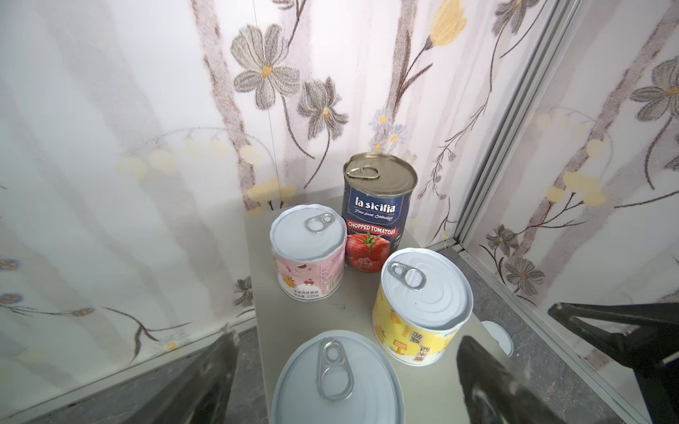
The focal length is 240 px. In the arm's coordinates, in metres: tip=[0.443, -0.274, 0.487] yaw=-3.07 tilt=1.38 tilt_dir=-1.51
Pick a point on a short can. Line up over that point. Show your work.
Short can: pixel (425, 301)
Spot straight below the gripper: (337, 403)
Error right in the picture ≈ 0.070 m
Error up in the picture ≈ 0.063 m
Picture right, in the arm's axes = (cos(yaw), sin(yaw)) = (cos(-3.07), sin(-3.07)) = (-0.997, -0.072)
Picture up, in the arm's axes = (-sin(yaw), cos(yaw)) = (0.072, -0.997)
Move = error right * picture right + error up * picture up = 0.070 * (-0.997, -0.072) + 0.063 * (0.072, -0.997) = (-0.065, -0.068) m
Target = tip + move = (0.443, -0.274) + (-0.065, -0.068) = (0.378, -0.342) m
Distance to move = sqrt((-0.065)^2 + (-0.068)^2) = 0.094 m
Lined up before the move (within 0.02 m)? 0.094 >= 0.02, so no
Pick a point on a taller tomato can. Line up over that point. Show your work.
Taller tomato can: pixel (380, 178)
Spot straight below the gripper: (337, 403)
Error right in the picture ≈ 0.037 m
Error up in the picture ≈ 0.152 m
Picture right, in the arm's axes = (cos(yaw), sin(yaw)) = (cos(-3.07), sin(-3.07)) = (-0.997, -0.072)
Picture up, in the arm's axes = (-sin(yaw), cos(yaw)) = (0.072, -0.997)
Move = error right * picture right + error up * picture up = 0.037 * (-0.997, -0.072) + 0.152 * (0.072, -0.997) = (-0.026, -0.154) m
Target = tip + move = (0.443, -0.274) + (-0.026, -0.154) = (0.417, -0.428) m
Distance to move = sqrt((-0.026)^2 + (-0.154)^2) = 0.156 m
Lined up before the move (within 0.02 m)? 0.156 >= 0.02, so no
